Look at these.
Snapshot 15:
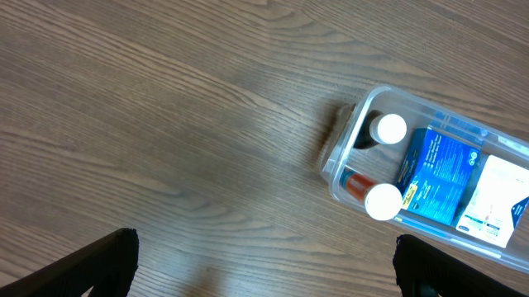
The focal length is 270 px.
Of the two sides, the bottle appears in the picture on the right.
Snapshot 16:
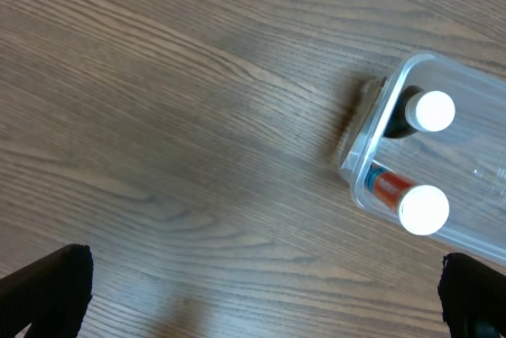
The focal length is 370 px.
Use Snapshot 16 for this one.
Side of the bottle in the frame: right.
